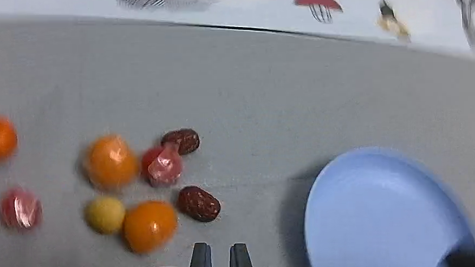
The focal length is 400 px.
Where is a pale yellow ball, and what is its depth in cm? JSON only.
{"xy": [105, 214], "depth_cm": 27.0}
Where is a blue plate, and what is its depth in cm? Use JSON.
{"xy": [381, 226], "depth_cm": 34.8}
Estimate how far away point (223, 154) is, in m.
0.36
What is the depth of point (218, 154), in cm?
35.4
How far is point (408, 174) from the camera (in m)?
0.38
